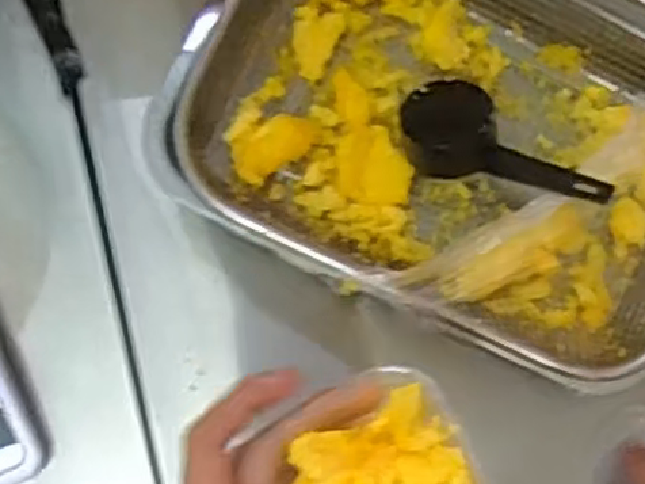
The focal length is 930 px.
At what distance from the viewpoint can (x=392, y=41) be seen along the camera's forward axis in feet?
1.839

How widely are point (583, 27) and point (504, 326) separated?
0.182m

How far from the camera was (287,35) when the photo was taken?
556 millimetres

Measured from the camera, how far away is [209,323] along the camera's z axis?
2.591 feet

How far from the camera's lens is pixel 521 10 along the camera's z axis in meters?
0.556

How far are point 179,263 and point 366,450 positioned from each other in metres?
0.447

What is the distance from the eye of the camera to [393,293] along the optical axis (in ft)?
1.582

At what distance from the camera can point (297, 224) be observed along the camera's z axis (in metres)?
0.534

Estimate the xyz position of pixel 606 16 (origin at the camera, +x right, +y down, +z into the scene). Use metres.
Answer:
(0.165, -0.130, 0.525)

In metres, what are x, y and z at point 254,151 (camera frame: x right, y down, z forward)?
(-0.034, -0.048, 0.521)

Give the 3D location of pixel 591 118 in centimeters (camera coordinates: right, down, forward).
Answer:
(16.5, -7.5, 55.2)

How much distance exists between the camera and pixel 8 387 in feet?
1.703

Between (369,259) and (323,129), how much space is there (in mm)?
80

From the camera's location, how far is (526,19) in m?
0.560

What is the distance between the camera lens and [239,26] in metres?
0.546
